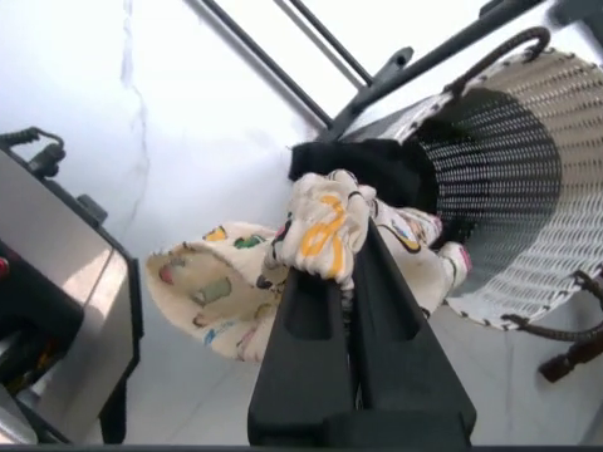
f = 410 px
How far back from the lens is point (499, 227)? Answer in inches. 32.2 in
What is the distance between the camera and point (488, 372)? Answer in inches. 42.2 in
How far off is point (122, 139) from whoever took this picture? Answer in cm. 81.3 cm
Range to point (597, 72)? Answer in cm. 56.8 cm
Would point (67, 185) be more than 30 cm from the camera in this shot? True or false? True
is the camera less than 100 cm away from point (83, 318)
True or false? True
